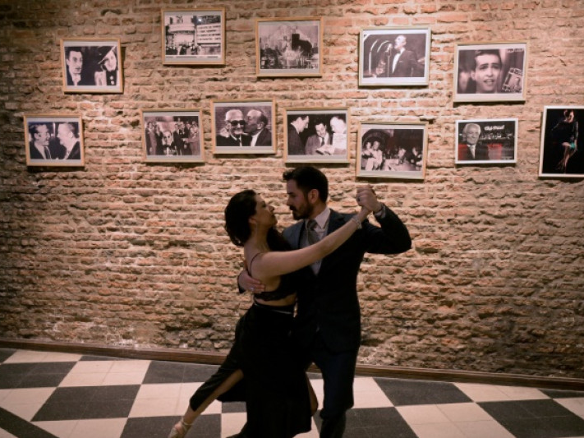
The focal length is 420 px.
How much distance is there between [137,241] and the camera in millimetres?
4172

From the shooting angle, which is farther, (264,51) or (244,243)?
(264,51)

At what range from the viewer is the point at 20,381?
3.72 m

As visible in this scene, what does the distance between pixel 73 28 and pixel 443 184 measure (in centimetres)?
366

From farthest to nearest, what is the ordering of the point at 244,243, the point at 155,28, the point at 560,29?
the point at 155,28 → the point at 560,29 → the point at 244,243

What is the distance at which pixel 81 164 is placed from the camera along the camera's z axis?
4.20 metres

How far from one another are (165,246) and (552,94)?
3675 millimetres

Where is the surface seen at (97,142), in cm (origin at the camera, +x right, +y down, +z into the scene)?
(-183, -72, 417)

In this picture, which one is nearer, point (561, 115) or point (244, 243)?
point (244, 243)

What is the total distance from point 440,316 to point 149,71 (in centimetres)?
344

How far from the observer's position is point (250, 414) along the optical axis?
7.06 feet

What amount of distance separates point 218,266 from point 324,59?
210 cm

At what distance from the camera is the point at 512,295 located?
11.7 ft

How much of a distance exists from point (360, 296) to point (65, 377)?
2626mm

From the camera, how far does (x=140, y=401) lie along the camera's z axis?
132 inches

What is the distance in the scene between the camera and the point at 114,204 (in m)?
4.19

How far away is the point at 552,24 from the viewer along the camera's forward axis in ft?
10.9

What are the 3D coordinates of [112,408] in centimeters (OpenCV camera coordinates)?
(-131, 139, 324)

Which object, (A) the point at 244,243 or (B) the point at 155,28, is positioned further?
(B) the point at 155,28

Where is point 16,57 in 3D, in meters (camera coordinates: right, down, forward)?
(-2.58, -1.52, 4.22)

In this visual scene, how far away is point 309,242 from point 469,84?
221 centimetres

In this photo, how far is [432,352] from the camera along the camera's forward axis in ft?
12.2

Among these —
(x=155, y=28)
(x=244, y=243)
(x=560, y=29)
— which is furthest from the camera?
(x=155, y=28)
